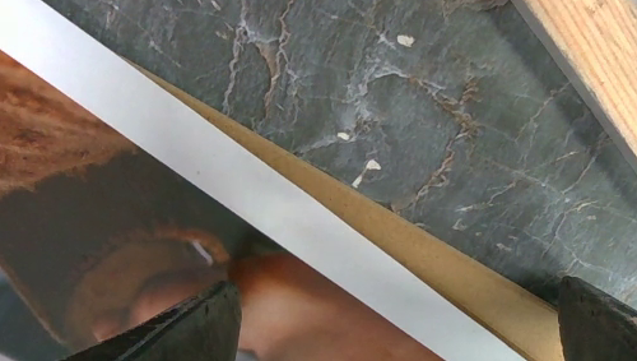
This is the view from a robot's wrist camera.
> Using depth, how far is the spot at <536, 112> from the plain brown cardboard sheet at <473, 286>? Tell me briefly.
About 4.9 centimeters apart.
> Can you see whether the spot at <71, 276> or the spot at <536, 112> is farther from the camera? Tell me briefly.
the spot at <71, 276>
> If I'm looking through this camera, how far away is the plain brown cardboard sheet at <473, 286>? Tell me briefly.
The depth is 14.5 centimeters.
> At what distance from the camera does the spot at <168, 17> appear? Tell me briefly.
Somewhere near 13.8 centimeters.
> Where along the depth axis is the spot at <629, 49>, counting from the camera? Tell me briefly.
About 10.2 centimeters from the camera.
